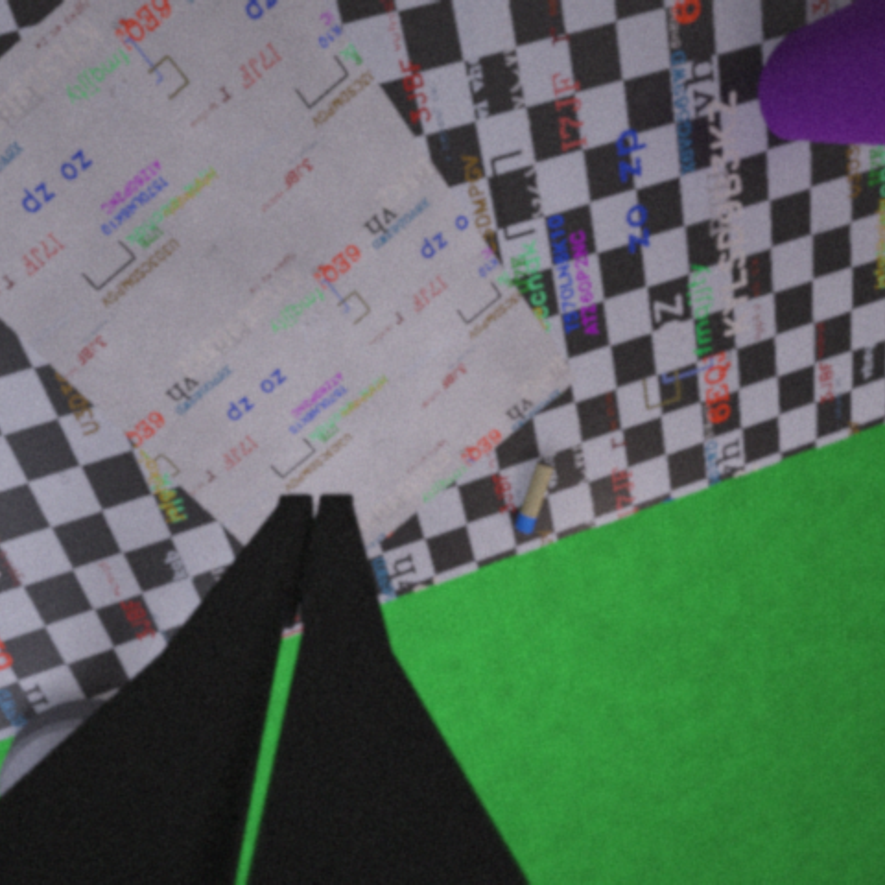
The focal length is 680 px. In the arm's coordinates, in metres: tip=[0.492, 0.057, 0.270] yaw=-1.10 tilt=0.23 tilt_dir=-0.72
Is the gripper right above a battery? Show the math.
Battery: at (533, 496)
Where the gripper would land: (267, 320)
Offset right in the picture ~ 0.150 m
Offset up in the picture ~ -0.110 m
Picture right, in the arm's axes = (cos(yaw), sin(yaw)) = (cos(-1.10), sin(-1.10)) = (0.454, -0.891)
Picture up, in the arm's axes = (-sin(yaw), cos(yaw)) = (0.891, 0.454)
Move = offset right * picture right + offset up * picture up = 0.150 * (0.454, -0.891) + (-0.110) * (0.891, 0.454) = (-0.030, -0.184) m
New position = tip + move = (0.492, 0.057) + (-0.030, -0.184) = (0.462, -0.127) m
Distance to move = sqrt((-0.030)**2 + (-0.184)**2) = 0.186 m
Lined up (within 0.02 m)? 0.186 >= 0.02, so no
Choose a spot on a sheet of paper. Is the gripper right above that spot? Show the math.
Sheet of paper: at (231, 253)
Where the gripper would land: (267, 320)
Offset right in the picture ~ -0.015 m
Offset up in the picture ~ 0.034 m
Picture right, in the arm's axes = (cos(yaw), sin(yaw)) = (cos(-1.10), sin(-1.10)) = (0.454, -0.891)
Picture up, in the arm's axes = (-sin(yaw), cos(yaw)) = (0.891, 0.454)
Move = offset right * picture right + offset up * picture up = -0.015 * (0.454, -0.891) + 0.034 * (0.891, 0.454) = (0.023, 0.029) m
New position = tip + move = (0.492, 0.057) + (0.023, 0.029) = (0.515, 0.086) m
Distance to move = sqrt(0.023**2 + 0.029**2) = 0.037 m
Lined up (within 0.02 m)? 0.037 >= 0.02, so no
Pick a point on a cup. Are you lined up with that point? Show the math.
Cup: at (869, 76)
Where the gripper would land: (267, 320)
Offset right in the picture ~ 0.261 m
Offset up in the picture ~ 0.109 m
Picture right, in the arm's axes = (cos(yaw), sin(yaw)) = (cos(-1.10), sin(-1.10)) = (0.454, -0.891)
Picture up, in the arm's axes = (-sin(yaw), cos(yaw)) = (0.891, 0.454)
Move = offset right * picture right + offset up * picture up = 0.261 * (0.454, -0.891) + 0.109 * (0.891, 0.454) = (0.216, -0.183) m
New position = tip + move = (0.492, 0.057) + (0.216, -0.183) = (0.708, -0.126) m
Distance to move = sqrt(0.216**2 + (-0.183)**2) = 0.283 m
Lined up (within 0.02 m)? 0.283 >= 0.02, so no
